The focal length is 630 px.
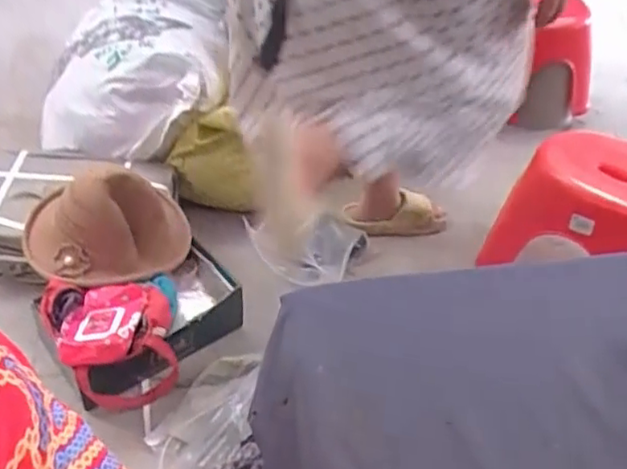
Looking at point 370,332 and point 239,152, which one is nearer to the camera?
point 370,332

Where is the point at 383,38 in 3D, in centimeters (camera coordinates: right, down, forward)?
(9.2, -25.7, 82.5)

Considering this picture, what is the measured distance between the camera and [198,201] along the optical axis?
4.412 feet

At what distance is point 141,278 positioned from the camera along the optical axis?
107.6 centimetres

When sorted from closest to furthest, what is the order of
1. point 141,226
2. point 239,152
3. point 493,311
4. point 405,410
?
point 405,410, point 493,311, point 141,226, point 239,152

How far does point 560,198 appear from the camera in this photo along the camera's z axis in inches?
44.83

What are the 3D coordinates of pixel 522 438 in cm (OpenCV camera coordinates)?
(15.7, 15.4, 47.5)

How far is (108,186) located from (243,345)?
1.218 feet

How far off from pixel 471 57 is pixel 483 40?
0.100 ft

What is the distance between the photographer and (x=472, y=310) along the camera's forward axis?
21.66 inches

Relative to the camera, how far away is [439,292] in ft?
1.86

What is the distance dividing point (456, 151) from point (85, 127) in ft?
2.50

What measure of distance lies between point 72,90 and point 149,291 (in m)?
0.54

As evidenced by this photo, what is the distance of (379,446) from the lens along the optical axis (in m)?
0.47

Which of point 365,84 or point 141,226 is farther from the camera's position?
point 141,226

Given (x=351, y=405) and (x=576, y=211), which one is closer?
(x=351, y=405)

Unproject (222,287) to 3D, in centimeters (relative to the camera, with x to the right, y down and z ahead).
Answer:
(-16.0, 9.4, 111.0)

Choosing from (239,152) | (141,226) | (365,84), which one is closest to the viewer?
(365,84)

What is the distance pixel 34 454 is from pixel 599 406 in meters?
0.43

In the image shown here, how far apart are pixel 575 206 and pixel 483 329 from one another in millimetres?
697

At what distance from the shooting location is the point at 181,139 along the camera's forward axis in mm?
1260

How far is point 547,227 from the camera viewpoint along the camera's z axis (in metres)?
1.20

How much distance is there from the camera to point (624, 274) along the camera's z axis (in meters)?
0.61
